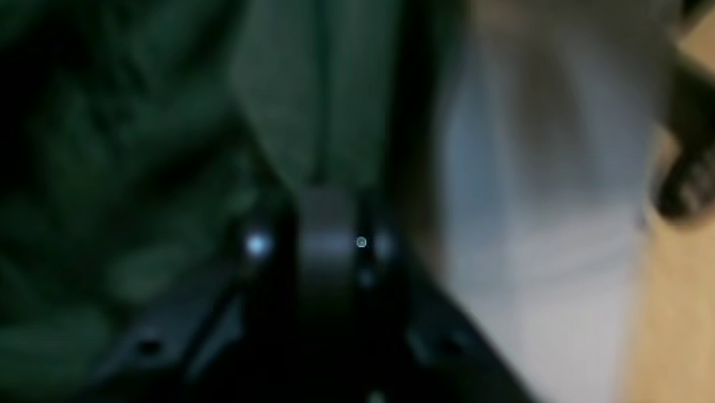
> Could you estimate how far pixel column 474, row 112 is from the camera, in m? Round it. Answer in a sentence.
Pixel column 474, row 112 lies at roughly 0.30m from the camera.
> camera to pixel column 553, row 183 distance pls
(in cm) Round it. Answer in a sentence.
The camera is separated from pixel column 553, row 183 by 29cm.
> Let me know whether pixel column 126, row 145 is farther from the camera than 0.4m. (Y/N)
N
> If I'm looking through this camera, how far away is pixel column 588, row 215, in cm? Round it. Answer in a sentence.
Pixel column 588, row 215 lies at roughly 29cm from the camera.
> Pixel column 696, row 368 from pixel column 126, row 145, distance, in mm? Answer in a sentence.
distance from pixel column 696, row 368 to pixel column 126, row 145 is roughly 1100mm
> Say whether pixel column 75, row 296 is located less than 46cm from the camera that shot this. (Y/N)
Y
